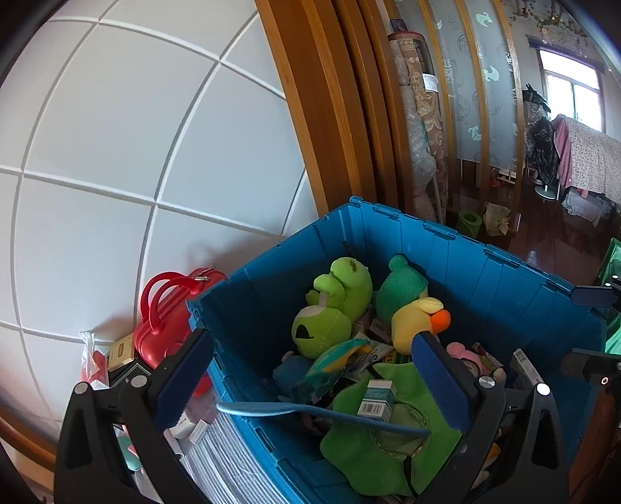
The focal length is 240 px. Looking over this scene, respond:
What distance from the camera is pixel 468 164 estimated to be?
1.169m

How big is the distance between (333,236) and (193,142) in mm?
423

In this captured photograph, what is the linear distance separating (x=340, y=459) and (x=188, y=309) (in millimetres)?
317

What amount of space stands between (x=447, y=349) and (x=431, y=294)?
126 mm

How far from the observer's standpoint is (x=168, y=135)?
44.2 cm

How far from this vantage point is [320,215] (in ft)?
2.516

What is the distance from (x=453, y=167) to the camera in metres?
1.128

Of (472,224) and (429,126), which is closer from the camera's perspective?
(429,126)

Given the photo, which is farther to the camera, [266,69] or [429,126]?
[429,126]

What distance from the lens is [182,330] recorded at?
44.5cm

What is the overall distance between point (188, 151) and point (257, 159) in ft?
0.679

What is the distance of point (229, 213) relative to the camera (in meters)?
0.634

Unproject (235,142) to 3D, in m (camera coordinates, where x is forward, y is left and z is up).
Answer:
(0.567, 0.201, 0.323)

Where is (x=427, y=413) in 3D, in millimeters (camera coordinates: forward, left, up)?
(249, -161, -207)

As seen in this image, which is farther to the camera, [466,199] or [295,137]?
[466,199]

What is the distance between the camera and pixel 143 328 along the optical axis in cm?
43.5

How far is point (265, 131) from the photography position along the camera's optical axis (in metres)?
0.609
